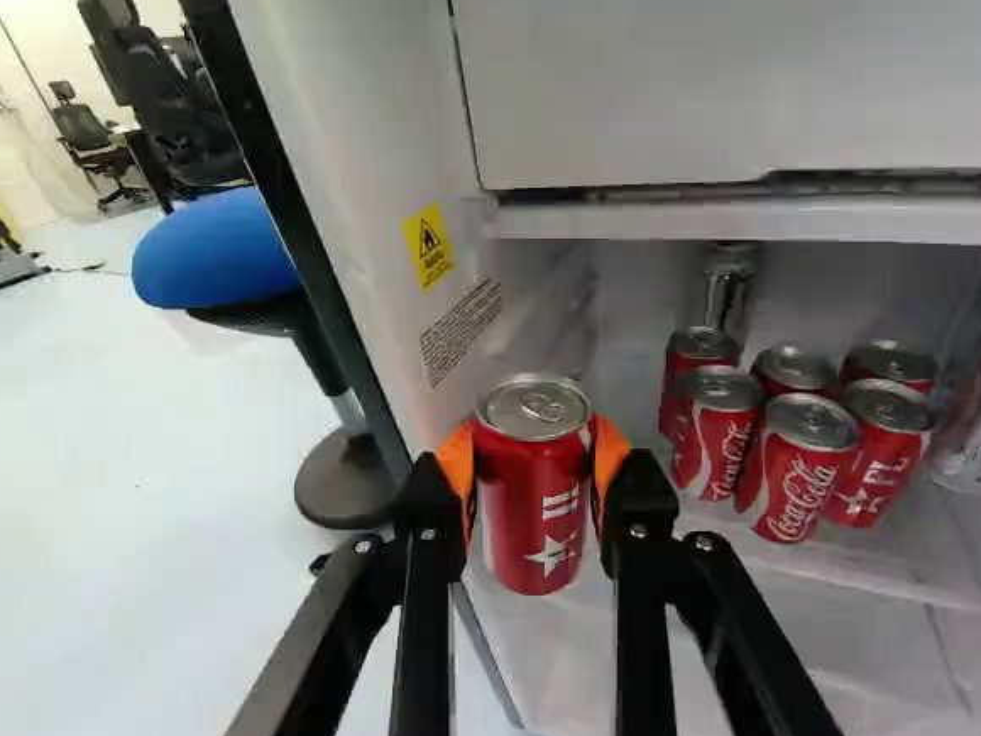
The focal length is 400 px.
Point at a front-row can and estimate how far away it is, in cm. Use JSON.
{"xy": [802, 454], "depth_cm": 24.9}
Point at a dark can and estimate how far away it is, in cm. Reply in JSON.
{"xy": [723, 395], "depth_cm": 29.0}
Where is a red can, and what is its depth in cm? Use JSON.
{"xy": [895, 420], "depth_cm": 25.6}
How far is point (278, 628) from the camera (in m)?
0.64
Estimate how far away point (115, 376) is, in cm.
137.2
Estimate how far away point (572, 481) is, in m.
0.16
